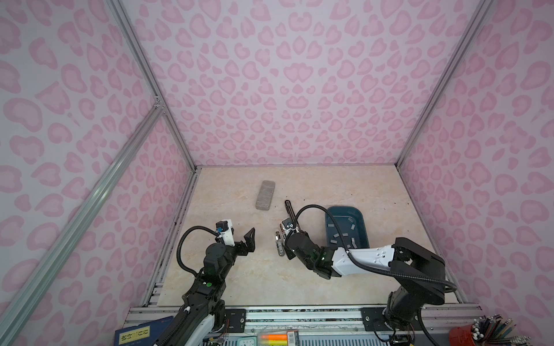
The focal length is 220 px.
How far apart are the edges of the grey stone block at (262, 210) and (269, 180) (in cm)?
17.8
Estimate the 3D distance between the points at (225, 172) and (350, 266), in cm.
86.5
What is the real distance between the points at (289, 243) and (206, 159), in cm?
80.8
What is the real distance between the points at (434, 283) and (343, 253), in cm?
22.8
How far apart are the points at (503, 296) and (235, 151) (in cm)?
122.6
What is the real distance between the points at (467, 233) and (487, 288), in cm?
19.1
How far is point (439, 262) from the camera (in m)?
0.477
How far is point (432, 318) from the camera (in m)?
0.760
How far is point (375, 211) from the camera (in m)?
1.040
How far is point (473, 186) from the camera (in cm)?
80.1
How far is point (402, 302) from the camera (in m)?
0.571
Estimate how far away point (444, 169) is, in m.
0.939
